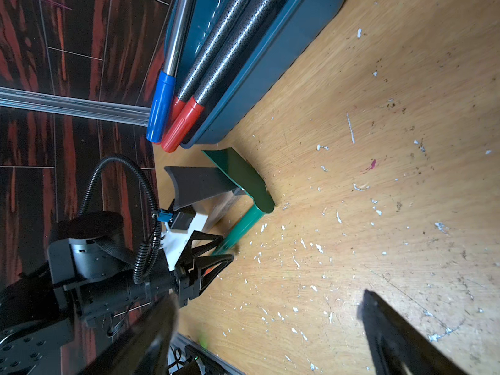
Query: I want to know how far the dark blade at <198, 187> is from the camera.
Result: 28.7 centimeters
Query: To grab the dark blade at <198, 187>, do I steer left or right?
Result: left
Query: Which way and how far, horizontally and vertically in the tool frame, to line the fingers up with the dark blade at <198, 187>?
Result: 9.0 centimeters left; 4.3 centimeters down
